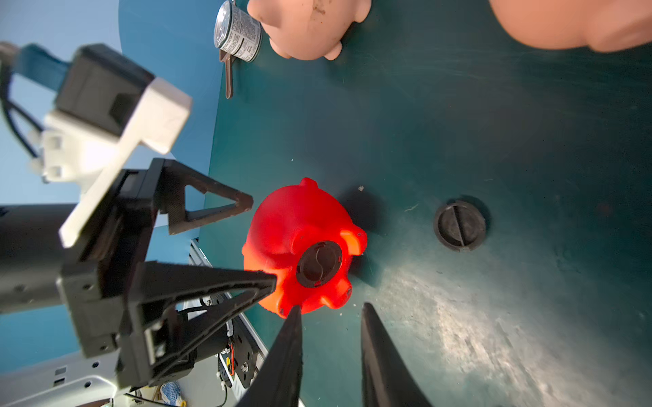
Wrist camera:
Q1. find the forward offset of the black plug at pixel [319, 264] from the fingertips along the tool axis
(A) 40 millimetres
(B) 354 millimetres
(C) 83 millimetres
(D) 171 millimetres
A1. (C) 83 millimetres

